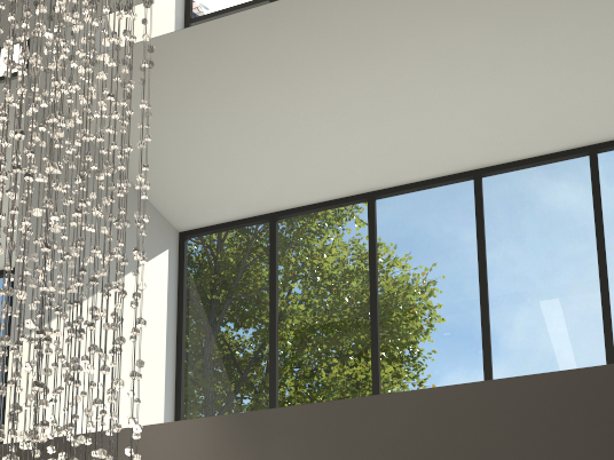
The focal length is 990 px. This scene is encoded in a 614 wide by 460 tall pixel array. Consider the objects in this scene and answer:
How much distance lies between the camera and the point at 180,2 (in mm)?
6675

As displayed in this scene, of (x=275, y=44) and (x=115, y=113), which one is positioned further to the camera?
(x=275, y=44)

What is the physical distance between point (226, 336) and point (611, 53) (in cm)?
356

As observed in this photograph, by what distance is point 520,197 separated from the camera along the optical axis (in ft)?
26.7

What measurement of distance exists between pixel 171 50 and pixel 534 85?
8.23 feet

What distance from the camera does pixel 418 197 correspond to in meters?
8.45

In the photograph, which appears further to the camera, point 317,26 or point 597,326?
point 597,326

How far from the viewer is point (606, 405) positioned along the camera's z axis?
4.81 meters

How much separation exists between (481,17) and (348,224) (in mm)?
2216

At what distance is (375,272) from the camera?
27.0 feet

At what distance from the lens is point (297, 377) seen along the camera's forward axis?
8072 mm

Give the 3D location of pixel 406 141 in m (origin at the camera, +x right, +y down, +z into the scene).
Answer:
(0.74, -0.63, 8.00)

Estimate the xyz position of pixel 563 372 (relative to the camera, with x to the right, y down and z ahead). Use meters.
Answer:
(1.27, 0.70, 4.96)

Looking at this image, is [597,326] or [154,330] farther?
[154,330]

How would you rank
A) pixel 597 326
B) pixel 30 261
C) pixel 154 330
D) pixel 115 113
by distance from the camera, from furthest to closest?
pixel 154 330 → pixel 597 326 → pixel 30 261 → pixel 115 113

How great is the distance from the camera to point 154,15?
676 centimetres

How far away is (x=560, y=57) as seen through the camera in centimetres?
723

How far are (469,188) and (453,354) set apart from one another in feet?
4.57

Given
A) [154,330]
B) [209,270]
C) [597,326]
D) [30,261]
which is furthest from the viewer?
[209,270]

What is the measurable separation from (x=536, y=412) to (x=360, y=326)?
3.26 m

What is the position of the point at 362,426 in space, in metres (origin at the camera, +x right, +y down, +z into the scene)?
(0.30, 1.01, 5.18)

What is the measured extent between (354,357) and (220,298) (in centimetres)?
140

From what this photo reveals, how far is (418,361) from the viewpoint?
7778mm
